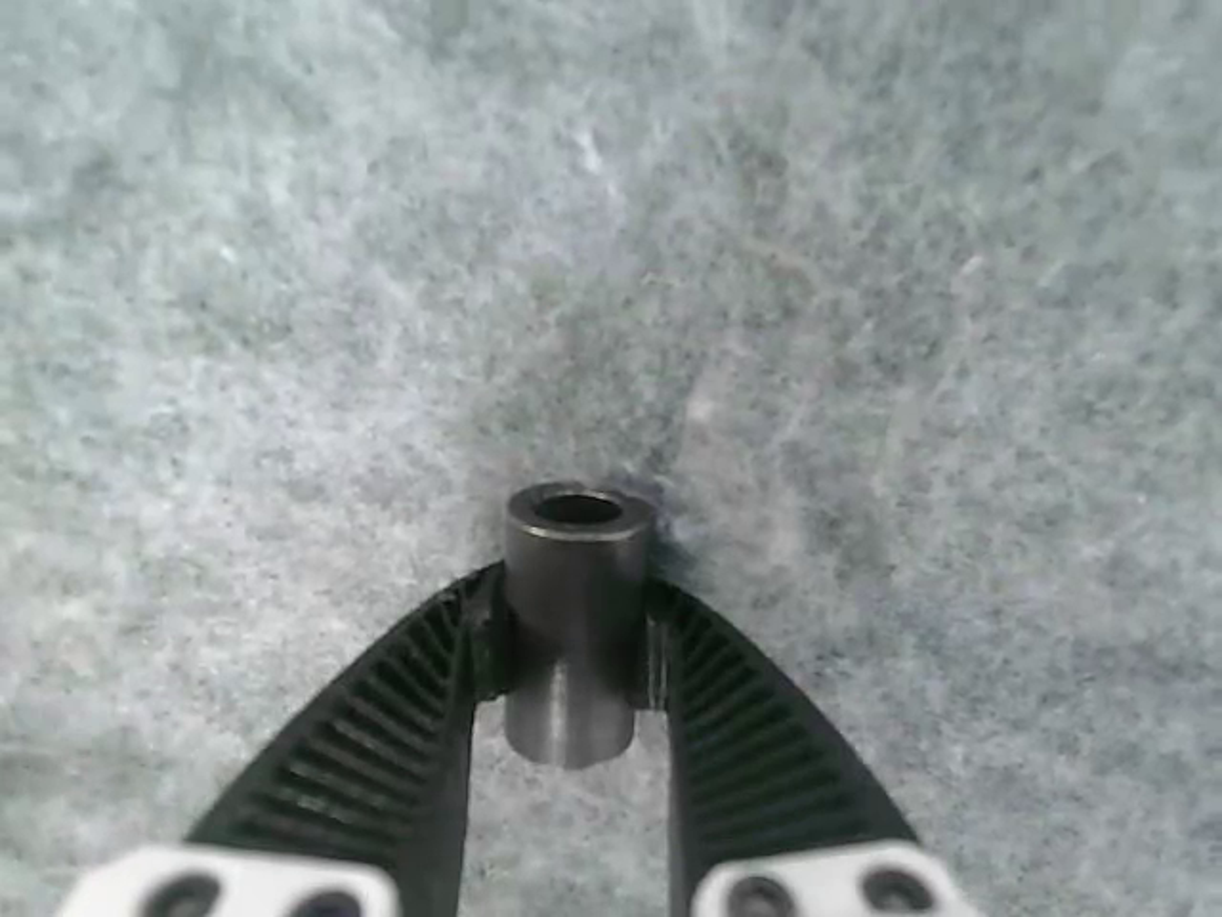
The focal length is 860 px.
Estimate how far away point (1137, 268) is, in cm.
10.9
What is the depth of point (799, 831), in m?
0.08
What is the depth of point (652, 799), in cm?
13.7
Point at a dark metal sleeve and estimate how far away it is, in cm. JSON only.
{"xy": [575, 539], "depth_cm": 10.5}
